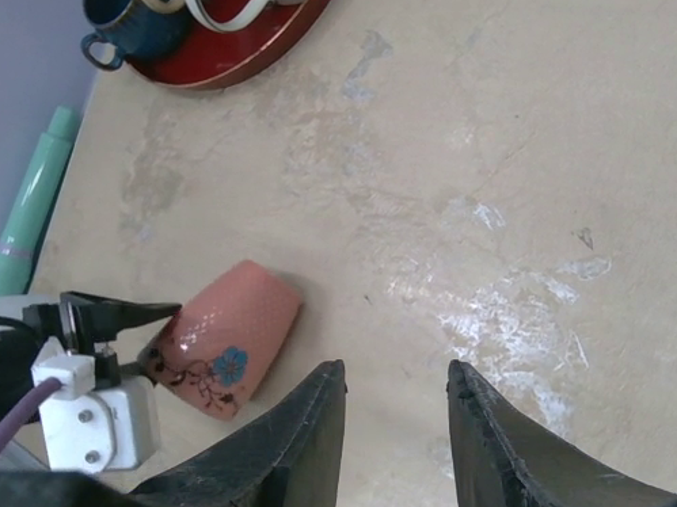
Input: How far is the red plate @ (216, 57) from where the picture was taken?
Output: approximately 53.9 centimeters
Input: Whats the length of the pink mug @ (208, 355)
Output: approximately 10.7 centimeters
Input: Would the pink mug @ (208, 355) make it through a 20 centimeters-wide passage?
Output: yep
